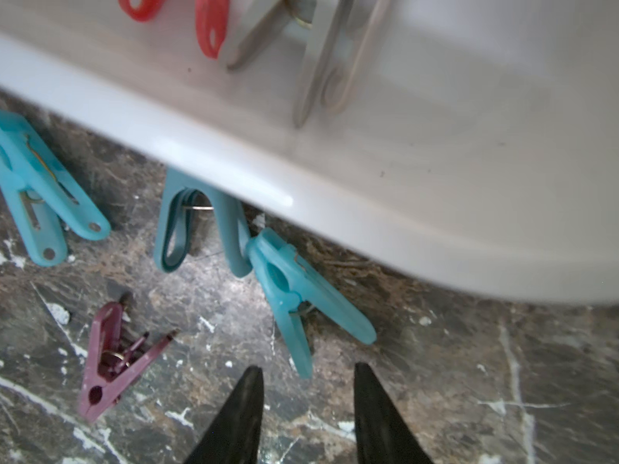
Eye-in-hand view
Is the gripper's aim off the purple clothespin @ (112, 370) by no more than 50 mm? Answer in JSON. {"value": false}
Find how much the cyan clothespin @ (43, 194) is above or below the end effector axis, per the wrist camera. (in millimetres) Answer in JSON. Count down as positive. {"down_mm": -56}
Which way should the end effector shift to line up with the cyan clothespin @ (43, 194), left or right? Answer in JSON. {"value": "left"}
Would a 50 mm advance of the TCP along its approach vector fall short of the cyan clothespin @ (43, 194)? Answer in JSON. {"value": false}
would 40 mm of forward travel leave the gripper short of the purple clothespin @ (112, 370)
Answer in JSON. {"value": false}
